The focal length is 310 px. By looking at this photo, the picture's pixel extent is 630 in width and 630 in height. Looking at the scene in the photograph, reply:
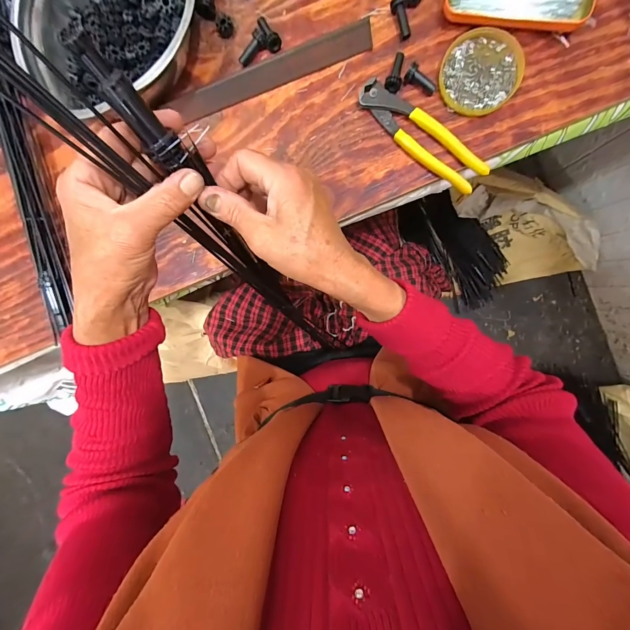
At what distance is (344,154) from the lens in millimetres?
368

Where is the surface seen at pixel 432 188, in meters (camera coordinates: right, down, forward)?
(0.146, -0.156, 0.384)

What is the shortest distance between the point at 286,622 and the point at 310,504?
0.06 m

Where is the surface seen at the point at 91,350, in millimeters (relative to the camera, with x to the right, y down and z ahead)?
(-171, 27, 238)

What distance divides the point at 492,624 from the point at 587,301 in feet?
4.14

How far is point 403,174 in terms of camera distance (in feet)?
1.19

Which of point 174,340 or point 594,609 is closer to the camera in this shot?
point 594,609

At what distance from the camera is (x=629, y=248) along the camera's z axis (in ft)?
2.74

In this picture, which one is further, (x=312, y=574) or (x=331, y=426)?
(x=331, y=426)

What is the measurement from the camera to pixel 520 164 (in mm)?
1096

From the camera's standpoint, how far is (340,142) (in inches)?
14.43

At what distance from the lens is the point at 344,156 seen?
0.37 m

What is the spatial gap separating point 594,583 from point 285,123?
17.42 inches

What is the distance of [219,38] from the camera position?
375 mm

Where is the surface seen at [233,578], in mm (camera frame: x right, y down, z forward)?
(-37, 122, 143)

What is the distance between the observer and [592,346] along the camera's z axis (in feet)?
3.47

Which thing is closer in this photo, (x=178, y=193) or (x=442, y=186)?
(x=178, y=193)

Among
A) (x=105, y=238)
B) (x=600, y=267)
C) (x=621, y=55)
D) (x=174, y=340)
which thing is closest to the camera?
(x=105, y=238)

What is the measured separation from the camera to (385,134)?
0.36 metres

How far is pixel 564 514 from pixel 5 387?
1066 mm

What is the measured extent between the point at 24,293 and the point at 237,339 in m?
0.30

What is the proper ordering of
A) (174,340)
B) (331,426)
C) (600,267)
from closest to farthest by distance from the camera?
(331,426)
(174,340)
(600,267)

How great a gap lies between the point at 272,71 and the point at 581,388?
4.132ft
